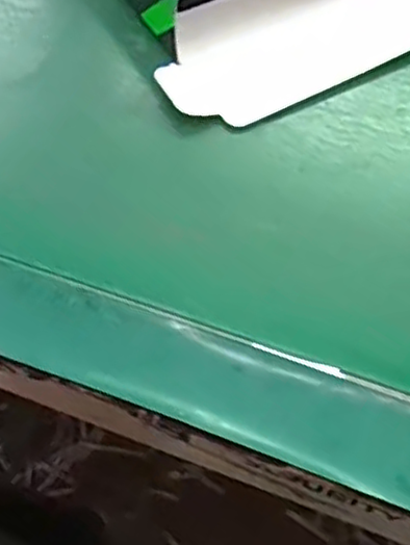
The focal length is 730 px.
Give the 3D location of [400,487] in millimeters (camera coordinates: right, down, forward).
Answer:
(87, 96, 323)

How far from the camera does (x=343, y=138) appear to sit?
446 millimetres

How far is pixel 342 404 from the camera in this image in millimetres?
346

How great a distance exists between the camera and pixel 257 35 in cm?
50.0

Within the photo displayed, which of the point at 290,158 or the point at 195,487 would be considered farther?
the point at 195,487

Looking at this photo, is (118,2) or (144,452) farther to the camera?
(144,452)

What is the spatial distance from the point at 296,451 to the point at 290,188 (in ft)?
0.528

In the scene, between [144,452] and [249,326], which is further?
[144,452]

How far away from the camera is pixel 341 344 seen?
40.3 cm

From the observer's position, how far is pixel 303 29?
0.502m

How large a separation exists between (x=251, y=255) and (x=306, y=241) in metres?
0.033

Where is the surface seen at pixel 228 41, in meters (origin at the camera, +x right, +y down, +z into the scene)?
(0.016, -0.160, 0.497)

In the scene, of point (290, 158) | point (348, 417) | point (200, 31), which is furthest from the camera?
point (200, 31)

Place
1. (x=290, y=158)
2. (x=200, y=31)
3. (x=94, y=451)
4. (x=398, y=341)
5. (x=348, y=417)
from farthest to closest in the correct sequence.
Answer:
(x=94, y=451)
(x=200, y=31)
(x=290, y=158)
(x=398, y=341)
(x=348, y=417)

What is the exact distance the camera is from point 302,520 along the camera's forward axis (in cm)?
110.1

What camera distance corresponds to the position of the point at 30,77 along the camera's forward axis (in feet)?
1.622

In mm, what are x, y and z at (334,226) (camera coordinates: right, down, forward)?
(75, -27, 418)

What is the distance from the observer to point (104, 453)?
1.104 metres

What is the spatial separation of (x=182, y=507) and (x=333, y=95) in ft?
2.667

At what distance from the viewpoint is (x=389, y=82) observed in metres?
0.472

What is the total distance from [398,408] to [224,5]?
1.048ft

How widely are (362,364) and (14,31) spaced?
0.336m

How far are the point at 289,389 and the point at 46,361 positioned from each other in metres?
0.122
